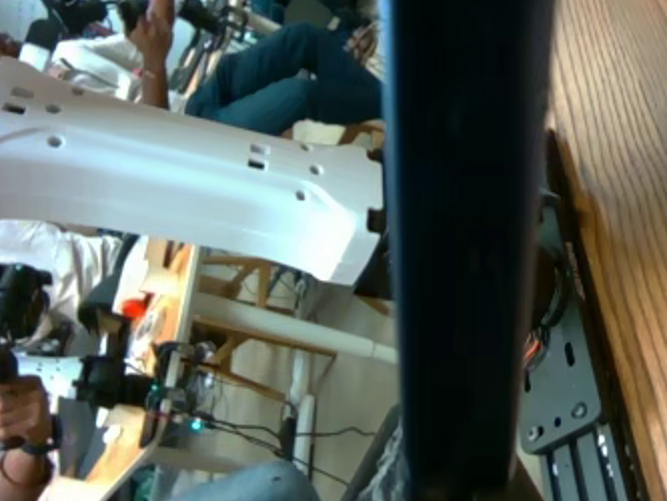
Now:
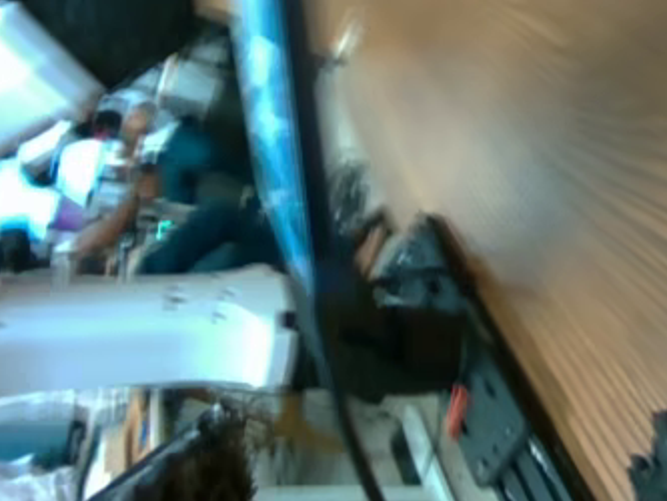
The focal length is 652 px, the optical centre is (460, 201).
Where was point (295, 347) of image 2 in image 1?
[375, 250]
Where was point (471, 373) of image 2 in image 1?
[553, 328]
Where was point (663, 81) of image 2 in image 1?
out of view
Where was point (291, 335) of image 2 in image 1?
[376, 237]
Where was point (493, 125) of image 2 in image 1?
[653, 48]
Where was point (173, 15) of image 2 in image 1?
moved
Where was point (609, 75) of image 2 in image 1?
out of view
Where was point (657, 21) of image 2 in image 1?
out of view
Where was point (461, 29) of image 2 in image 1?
out of view
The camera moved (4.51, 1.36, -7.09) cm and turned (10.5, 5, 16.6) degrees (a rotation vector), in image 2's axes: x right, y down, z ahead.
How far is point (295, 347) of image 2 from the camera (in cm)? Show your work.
Match in image 1: (375, 250)
Lens distortion: small
Corrected for the turn = (375, 250) rotated by (-10.5, -5, -16.6) degrees = (349, 405)
Disparity in y = 405 − 347 = 58 px
Pixels from centre = 405 − 201 = 204 px
Depth = (focal length × move down − pixels from centre × move ahead) / disparity = (652 × 1.36 − 204 × (-7.09)) / 58 = (886.72 − (-1446.36)) / 58 = 2333.08 / 58 = 40.2 cm
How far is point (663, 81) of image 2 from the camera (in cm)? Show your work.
Match in image 1: out of view, so can't triangulate
Depth ≈ 41.2 cm
